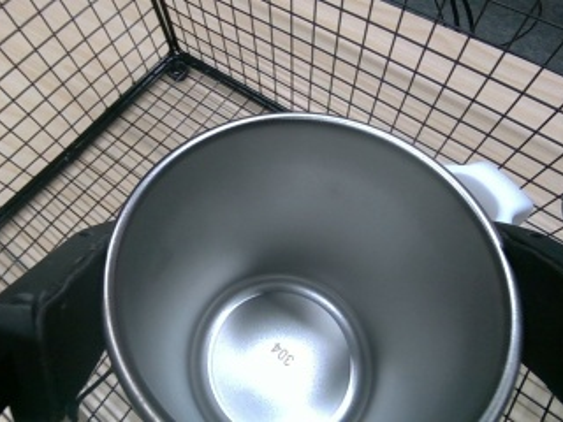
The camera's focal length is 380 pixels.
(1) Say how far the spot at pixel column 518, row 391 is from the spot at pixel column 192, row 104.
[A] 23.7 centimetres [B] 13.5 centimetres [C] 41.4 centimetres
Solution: A
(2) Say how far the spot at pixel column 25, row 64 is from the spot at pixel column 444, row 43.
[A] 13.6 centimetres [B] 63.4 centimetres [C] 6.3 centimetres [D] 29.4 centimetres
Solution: D
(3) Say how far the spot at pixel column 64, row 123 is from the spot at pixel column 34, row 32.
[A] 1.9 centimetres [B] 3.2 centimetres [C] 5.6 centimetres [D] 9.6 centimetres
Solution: D
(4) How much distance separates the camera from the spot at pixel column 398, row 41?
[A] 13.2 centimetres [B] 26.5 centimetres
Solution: B
